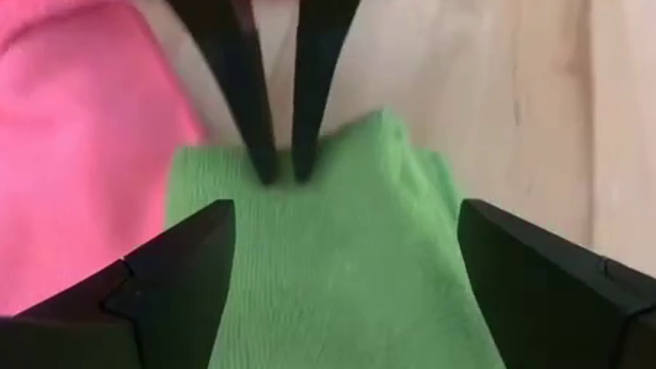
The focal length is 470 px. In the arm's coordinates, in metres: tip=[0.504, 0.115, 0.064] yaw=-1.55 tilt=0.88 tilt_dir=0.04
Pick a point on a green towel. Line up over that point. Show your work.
Green towel: pixel (354, 317)
Spot straight below the gripper: (346, 271)
Error right in the picture ~ 0.003 m
Error up in the picture ~ -0.014 m
Picture right, in the arm's axes = (cos(yaw), sin(yaw)) = (cos(-1.55), sin(-1.55)) = (0.021, -1.000)
Picture up, in the arm's axes = (-sin(yaw), cos(yaw)) = (1.000, 0.021)
Move = error right * picture right + error up * picture up = 0.003 * (0.021, -1.000) + (-0.014) * (1.000, 0.021) = (-0.014, -0.003) m
Goal = tip + move = (0.504, 0.115) + (-0.014, -0.003) = (0.490, 0.112) m
Length of the move = sqrt((-0.014)**2 + (-0.003)**2) = 0.014 m
Lined up before moving (within 0.02 m)? 0.014 < 0.02, so yes
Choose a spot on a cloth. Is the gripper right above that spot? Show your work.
Cloth: pixel (28, 127)
Spot straight below the gripper: (346, 271)
Error right in the picture ~ -0.127 m
Error up in the picture ~ 0.060 m
Picture right, in the arm's axes = (cos(yaw), sin(yaw)) = (cos(-1.55), sin(-1.55)) = (0.021, -1.000)
Picture up, in the arm's axes = (-sin(yaw), cos(yaw)) = (1.000, 0.021)
Move = error right * picture right + error up * picture up = -0.127 * (0.021, -1.000) + 0.060 * (1.000, 0.021) = (0.057, 0.128) m
Goal = tip + move = (0.504, 0.115) + (0.057, 0.128) = (0.561, 0.243) m
Length of the move = sqrt(0.057**2 + 0.128**2) = 0.140 m
Lined up (within 0.02 m)? 0.140 >= 0.02, so no
